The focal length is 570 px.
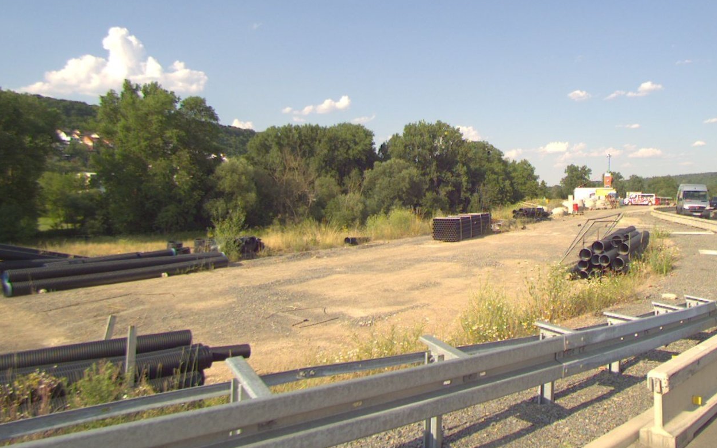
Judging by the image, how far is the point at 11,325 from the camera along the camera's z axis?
12561 millimetres

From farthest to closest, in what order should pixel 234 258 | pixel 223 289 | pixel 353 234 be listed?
1. pixel 353 234
2. pixel 234 258
3. pixel 223 289

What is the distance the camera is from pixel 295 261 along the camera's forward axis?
2094cm

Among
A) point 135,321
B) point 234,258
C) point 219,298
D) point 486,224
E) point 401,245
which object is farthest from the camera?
point 486,224

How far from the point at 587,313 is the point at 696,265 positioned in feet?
22.0

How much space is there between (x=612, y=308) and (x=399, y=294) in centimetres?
578

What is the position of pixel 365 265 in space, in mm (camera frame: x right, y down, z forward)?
(269, 1313, 18978)

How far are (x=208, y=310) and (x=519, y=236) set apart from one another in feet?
59.7

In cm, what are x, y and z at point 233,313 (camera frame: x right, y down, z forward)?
(-259, 179, 1239)

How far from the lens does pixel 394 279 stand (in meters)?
15.9

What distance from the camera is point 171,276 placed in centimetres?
1819

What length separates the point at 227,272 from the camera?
60.6 ft

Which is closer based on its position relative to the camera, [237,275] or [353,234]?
[237,275]

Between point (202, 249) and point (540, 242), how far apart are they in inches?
520

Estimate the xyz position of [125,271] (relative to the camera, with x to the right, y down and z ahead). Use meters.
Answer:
(-6.68, 1.33, 17.44)

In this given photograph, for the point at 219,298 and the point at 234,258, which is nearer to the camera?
the point at 219,298

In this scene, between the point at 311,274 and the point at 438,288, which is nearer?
the point at 438,288

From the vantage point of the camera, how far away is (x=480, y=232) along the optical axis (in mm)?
29136

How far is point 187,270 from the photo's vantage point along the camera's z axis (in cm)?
1875

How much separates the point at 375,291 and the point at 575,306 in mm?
5790

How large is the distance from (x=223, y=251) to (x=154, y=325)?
9.37 metres

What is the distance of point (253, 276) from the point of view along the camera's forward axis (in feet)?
56.7

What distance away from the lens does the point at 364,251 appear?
75.4 ft
